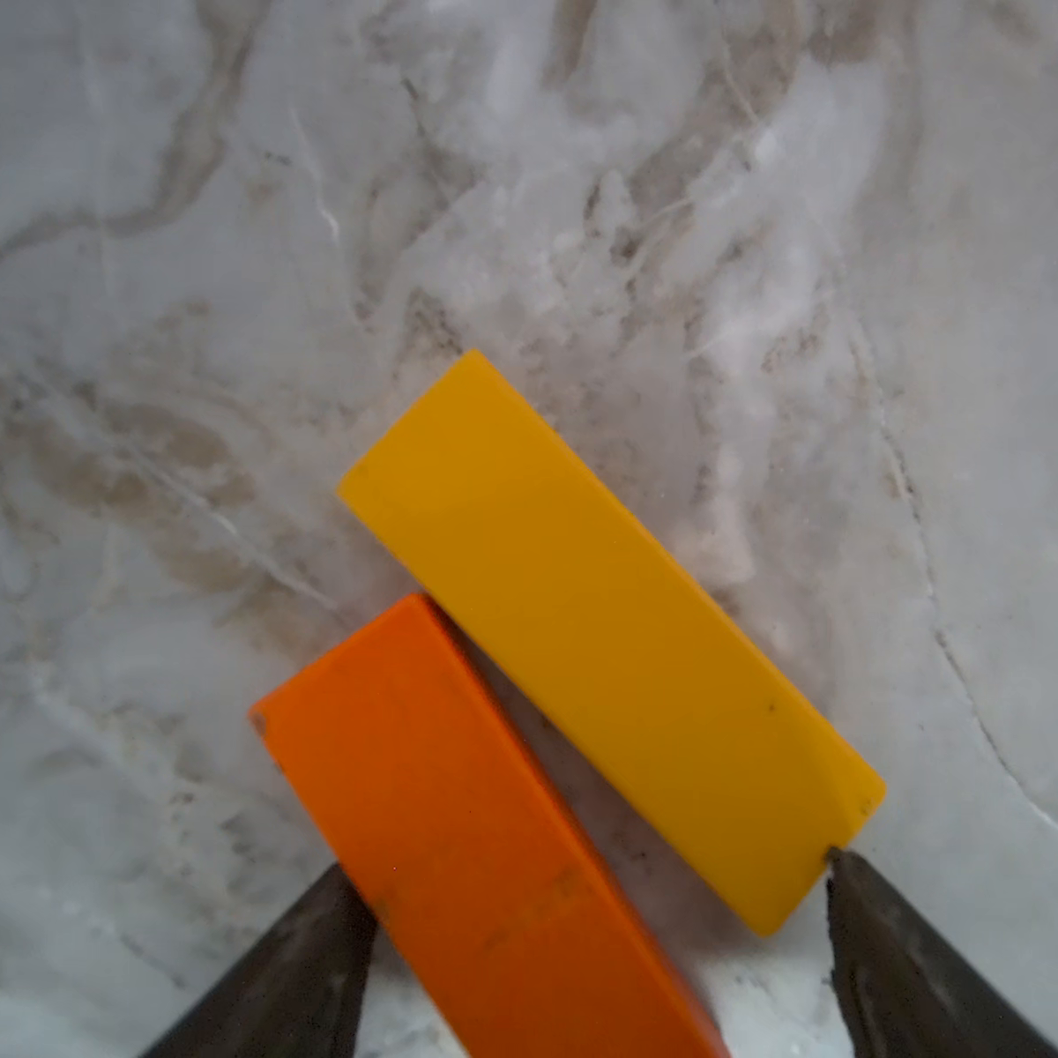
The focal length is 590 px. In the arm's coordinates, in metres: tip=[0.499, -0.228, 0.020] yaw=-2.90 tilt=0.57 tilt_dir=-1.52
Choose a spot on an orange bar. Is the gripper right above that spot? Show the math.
Orange bar: at (460, 826)
Where the gripper would land: (598, 887)
Error right in the picture ≈ -0.021 m
Error up in the picture ≈ 0.014 m
Picture right, in the arm's axes = (cos(yaw), sin(yaw)) = (cos(-2.90), sin(-2.90)) = (-0.971, -0.239)
Picture up, in the arm's axes = (-sin(yaw), cos(yaw)) = (0.239, -0.971)
Move = error right × picture right + error up × picture up = -0.021 × (-0.971, -0.239) + 0.014 × (0.239, -0.971) = (0.024, -0.009) m
New position = tip + move = (0.499, -0.228) + (0.024, -0.009) = (0.523, -0.237) m
Distance to move = √(0.024² + (-0.009)²) = 0.026 m
Lined up (within 0.02 m)? 0.026 ≥ 0.02, so no
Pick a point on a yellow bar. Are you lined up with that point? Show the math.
Yellow bar: at (588, 623)
Where the gripper would land: (598, 887)
Error right in the picture ≈ -0.004 m
Error up in the picture ≈ 0.040 m
Picture right, in the arm's axes = (cos(yaw), sin(yaw)) = (cos(-2.90), sin(-2.90)) = (-0.971, -0.239)
Picture up, in the arm's axes = (-sin(yaw), cos(yaw)) = (0.239, -0.971)
Move = error right × picture right + error up × picture up = -0.004 × (-0.971, -0.239) + 0.040 × (0.239, -0.971) = (0.013, -0.038) m
New position = tip + move = (0.499, -0.228) + (0.013, -0.038) = (0.512, -0.266) m
Distance to move = √(0.013² + (-0.038)²) = 0.040 m
Lined up (within 0.02 m)? 0.040 ≥ 0.02, so no
